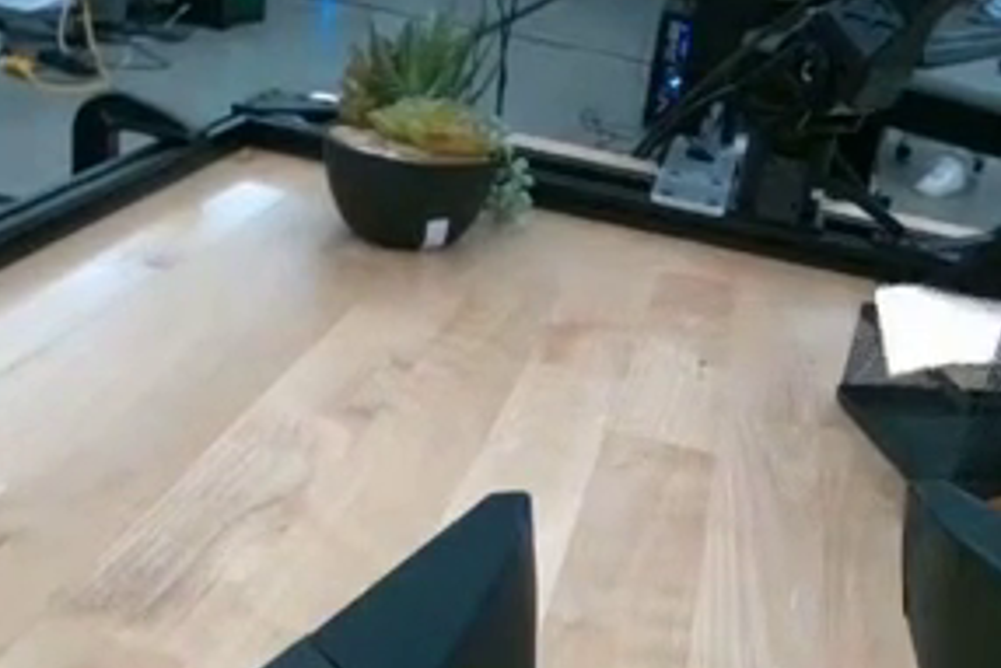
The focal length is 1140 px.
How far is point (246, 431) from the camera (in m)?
0.44
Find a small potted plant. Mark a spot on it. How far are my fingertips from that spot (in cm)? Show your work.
Where the fingertips would meet: at (709, 523), depth ≈ 11.0 cm
Small potted plant: at (421, 162), depth ≈ 61.4 cm
Ahead = object depth - fingertip depth = 61.4 - 11.0 = 50.4 cm
Right of the fingertips ≈ -10.9 cm
Down from the fingertips ≈ -10.7 cm
Total distance = sqrt(ahead^2 + right^2 + down^2) = sqrt(50.4^2 + (-10.9)^2 + (-10.7)^2) = 52.7 cm
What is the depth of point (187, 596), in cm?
34.9
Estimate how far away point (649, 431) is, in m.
0.50
